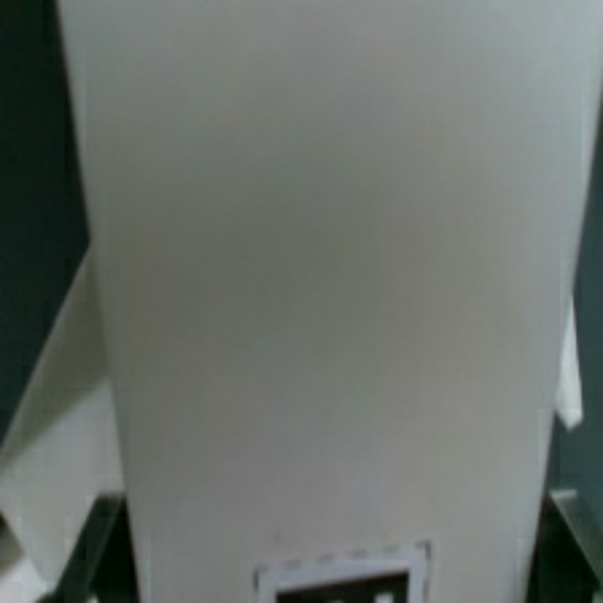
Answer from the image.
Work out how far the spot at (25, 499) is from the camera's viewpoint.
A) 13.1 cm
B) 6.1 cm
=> A
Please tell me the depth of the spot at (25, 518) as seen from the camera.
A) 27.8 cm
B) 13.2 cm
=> B
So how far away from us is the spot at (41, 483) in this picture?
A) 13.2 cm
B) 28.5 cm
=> A
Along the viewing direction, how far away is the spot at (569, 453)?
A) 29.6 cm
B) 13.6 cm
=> A
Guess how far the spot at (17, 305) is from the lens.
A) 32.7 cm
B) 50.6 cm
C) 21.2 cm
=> C
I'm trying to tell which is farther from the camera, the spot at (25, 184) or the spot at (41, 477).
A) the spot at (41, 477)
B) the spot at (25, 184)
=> B
